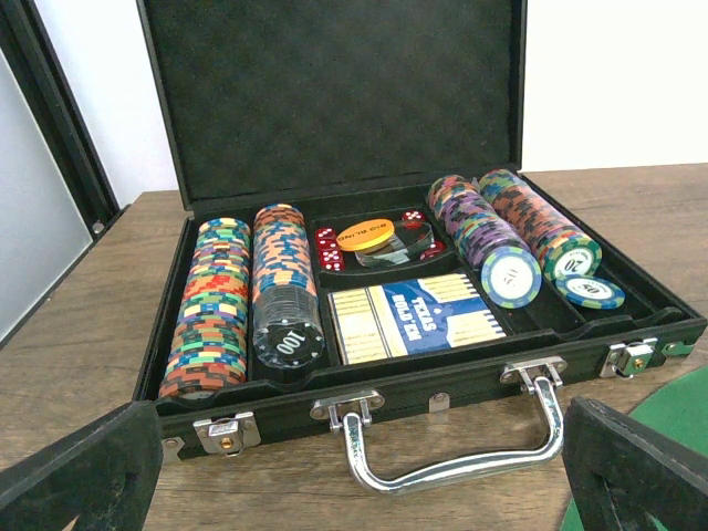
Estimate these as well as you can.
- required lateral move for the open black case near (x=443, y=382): Right.
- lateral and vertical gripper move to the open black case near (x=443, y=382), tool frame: Right by 4.1 centimetres, then down by 6.8 centimetres.
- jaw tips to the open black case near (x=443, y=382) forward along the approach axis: 9.8 centimetres.
